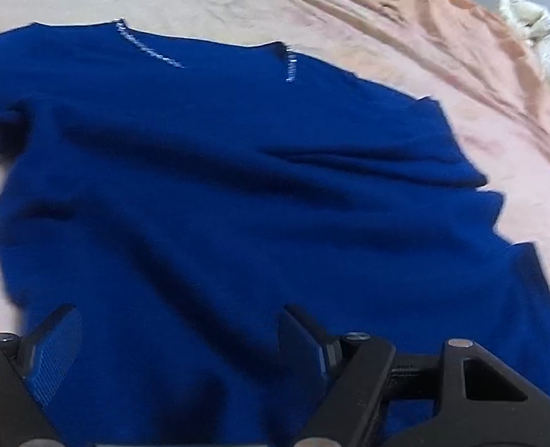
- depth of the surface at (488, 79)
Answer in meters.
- Roughly 0.696 meters from the viewpoint.
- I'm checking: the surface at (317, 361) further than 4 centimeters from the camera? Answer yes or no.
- Yes
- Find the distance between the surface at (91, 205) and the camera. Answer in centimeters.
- It's roughly 22.1 centimeters from the lens.
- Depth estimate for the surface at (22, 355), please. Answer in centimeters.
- The depth is 8.7 centimeters.
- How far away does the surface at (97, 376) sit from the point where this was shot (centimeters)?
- That's 17.0 centimeters.
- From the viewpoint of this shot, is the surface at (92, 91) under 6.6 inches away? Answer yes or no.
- No
